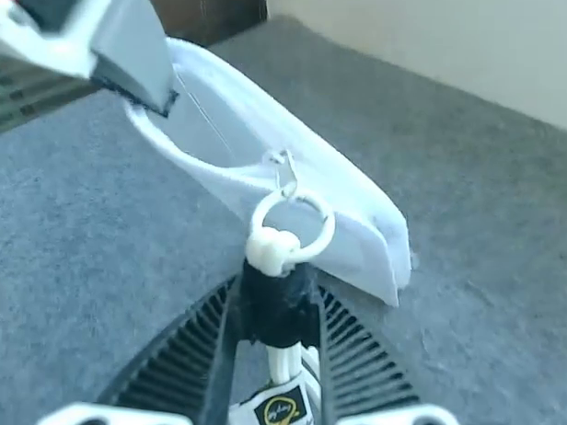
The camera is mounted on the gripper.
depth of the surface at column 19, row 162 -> I'd estimate 47.9 centimeters.
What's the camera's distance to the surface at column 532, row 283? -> The surface at column 532, row 283 sits about 29.5 centimeters away.
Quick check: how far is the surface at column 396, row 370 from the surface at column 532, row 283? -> Straight line: 26.0 centimeters.
